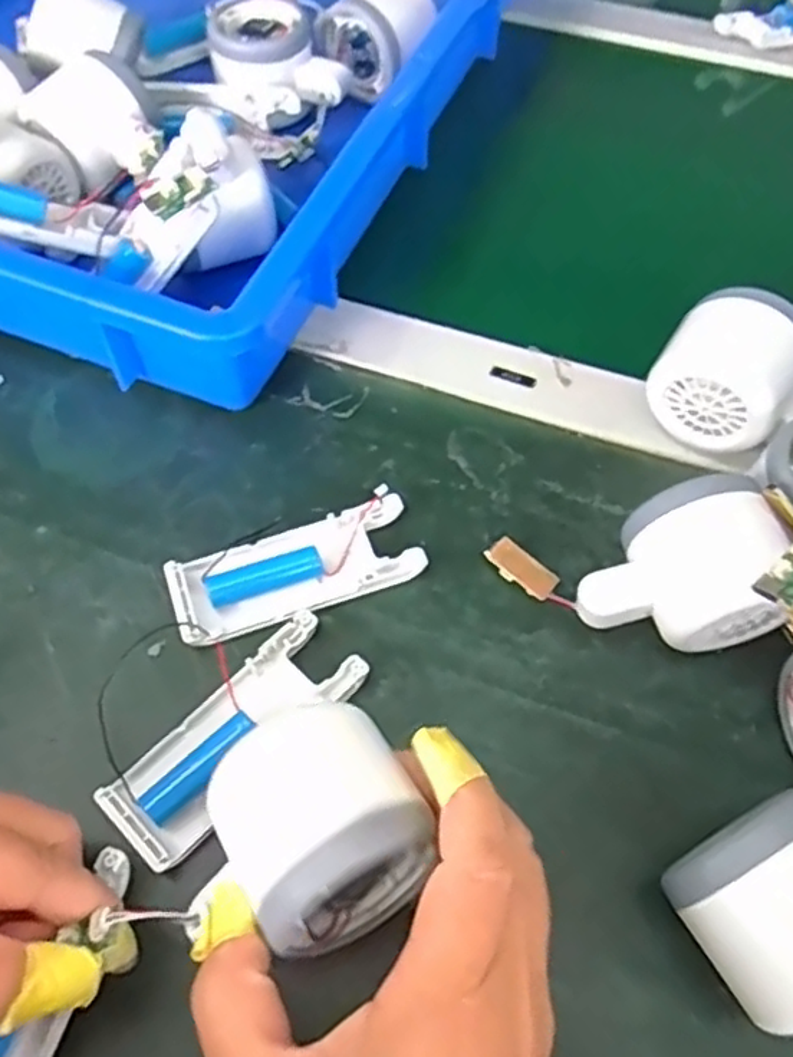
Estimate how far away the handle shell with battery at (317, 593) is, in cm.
35.0
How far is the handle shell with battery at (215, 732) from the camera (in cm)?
31.6
